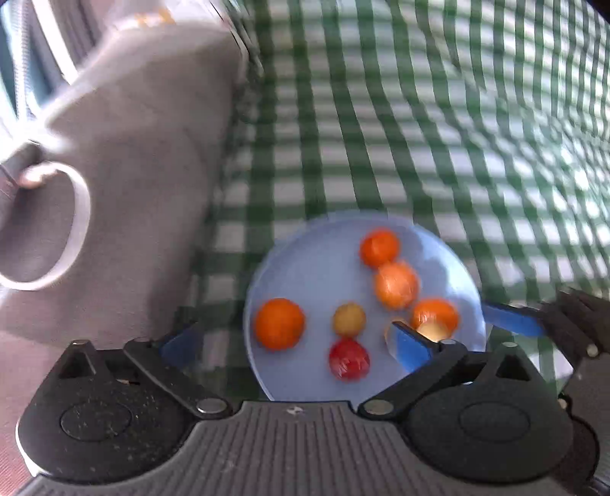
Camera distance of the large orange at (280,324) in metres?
0.190
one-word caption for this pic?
Fruit
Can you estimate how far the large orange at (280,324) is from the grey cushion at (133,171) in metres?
0.143
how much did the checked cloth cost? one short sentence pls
I can't tell its price from the photo.
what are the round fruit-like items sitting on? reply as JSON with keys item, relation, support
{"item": "round fruit-like items", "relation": "on", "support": "plate"}
